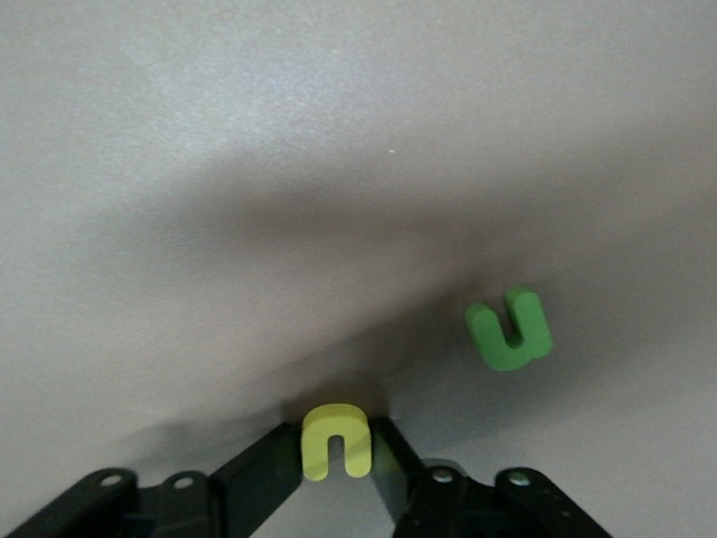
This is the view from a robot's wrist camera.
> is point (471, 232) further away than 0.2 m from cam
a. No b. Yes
a
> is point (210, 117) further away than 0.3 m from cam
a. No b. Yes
a
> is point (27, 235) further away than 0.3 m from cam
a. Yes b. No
b
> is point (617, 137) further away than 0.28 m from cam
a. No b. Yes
a
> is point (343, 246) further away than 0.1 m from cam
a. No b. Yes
b
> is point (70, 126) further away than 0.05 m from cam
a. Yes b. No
a
